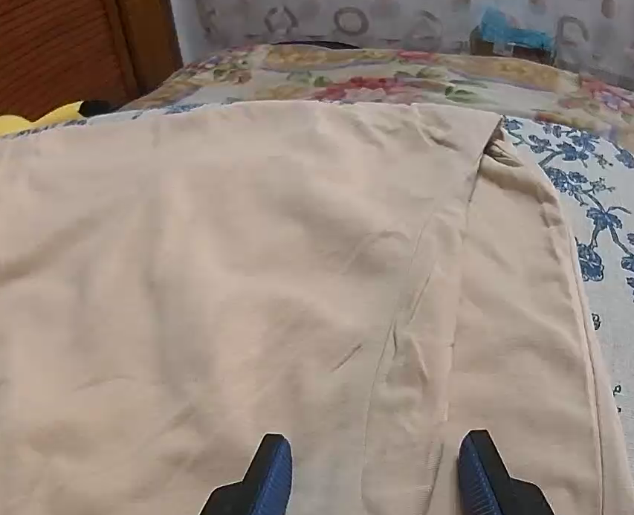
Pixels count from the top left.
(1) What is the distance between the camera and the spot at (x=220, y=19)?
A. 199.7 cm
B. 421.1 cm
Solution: A. 199.7 cm
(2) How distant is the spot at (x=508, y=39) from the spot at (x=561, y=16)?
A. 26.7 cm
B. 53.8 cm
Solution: A. 26.7 cm
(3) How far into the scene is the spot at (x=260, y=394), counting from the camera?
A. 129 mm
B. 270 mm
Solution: A. 129 mm
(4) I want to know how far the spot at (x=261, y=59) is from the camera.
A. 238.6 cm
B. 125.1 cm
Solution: B. 125.1 cm
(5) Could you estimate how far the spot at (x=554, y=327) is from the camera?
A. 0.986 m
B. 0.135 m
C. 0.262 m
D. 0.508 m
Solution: B. 0.135 m
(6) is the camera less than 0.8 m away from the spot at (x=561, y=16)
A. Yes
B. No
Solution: B. No
